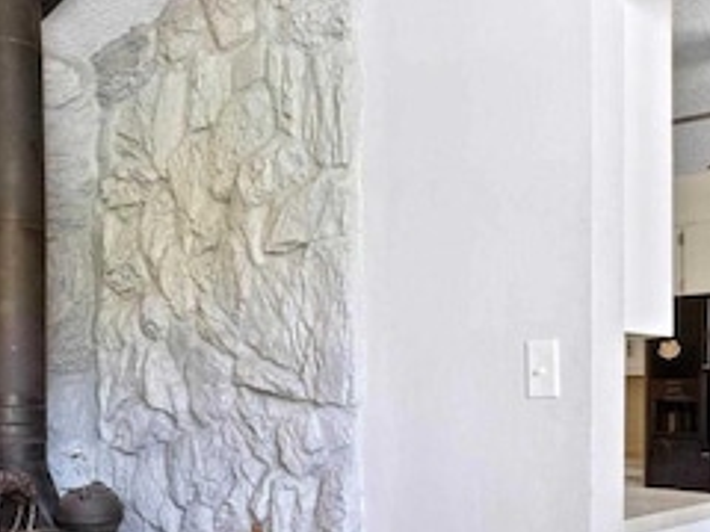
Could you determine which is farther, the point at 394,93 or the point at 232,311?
the point at 232,311

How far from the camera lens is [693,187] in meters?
4.68

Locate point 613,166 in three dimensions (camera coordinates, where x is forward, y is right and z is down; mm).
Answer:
(1739, 519, -188)

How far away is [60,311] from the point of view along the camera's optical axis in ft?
10.5

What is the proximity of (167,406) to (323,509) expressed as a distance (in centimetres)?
86

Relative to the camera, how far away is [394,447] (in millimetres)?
2065

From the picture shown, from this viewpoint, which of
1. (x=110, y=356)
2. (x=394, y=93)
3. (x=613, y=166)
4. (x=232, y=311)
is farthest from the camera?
(x=110, y=356)

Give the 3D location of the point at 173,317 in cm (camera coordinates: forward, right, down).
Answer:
(283, -60, 18)

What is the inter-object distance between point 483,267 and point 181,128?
4.48ft

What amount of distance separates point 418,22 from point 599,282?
31.9 inches

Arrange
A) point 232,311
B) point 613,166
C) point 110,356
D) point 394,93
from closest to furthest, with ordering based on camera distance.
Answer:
point 613,166 → point 394,93 → point 232,311 → point 110,356

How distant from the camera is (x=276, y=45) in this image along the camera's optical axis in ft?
8.12

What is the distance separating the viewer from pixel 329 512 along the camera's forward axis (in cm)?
216

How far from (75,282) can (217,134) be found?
973 mm

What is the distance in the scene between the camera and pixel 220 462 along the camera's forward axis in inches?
101

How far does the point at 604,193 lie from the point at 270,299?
1038 mm

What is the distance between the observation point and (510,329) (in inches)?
71.9

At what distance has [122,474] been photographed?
10.0ft

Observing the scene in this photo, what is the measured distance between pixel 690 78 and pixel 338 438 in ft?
8.04

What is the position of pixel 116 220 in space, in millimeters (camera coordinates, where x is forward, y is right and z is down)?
(3217, -879, -151)

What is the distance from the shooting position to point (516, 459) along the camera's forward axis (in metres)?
1.77

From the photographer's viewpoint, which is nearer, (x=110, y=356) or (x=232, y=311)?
(x=232, y=311)
